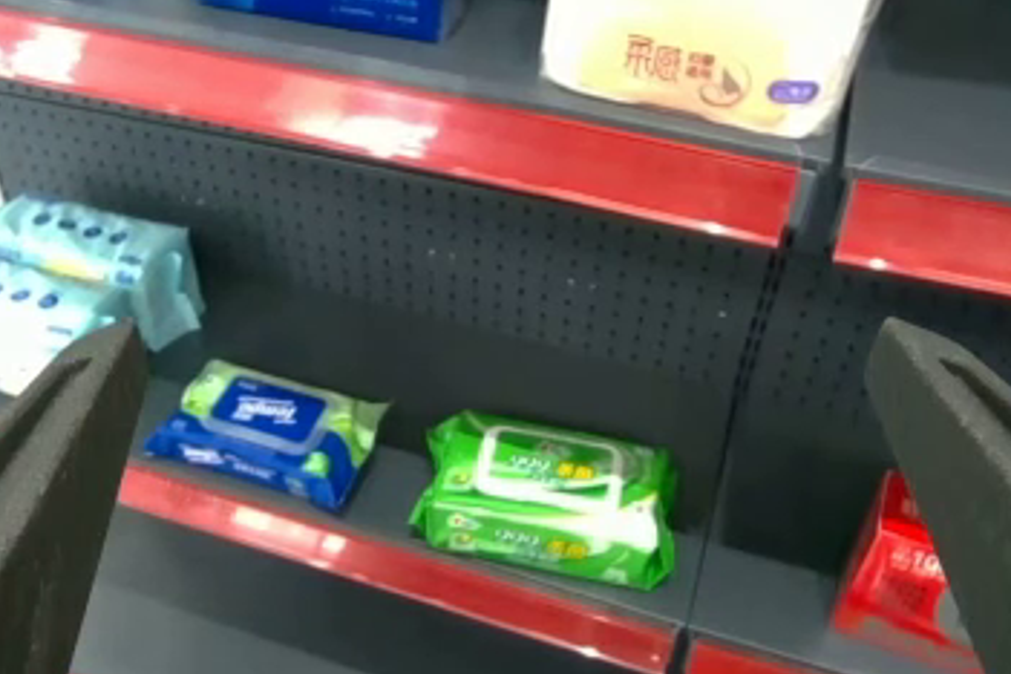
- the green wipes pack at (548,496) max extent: 17.7 centimetres
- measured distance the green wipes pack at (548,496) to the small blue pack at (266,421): 23.9 centimetres
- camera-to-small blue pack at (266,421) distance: 76.6 centimetres
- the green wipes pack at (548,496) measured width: 10.8 centimetres
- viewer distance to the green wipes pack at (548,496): 69.4 centimetres
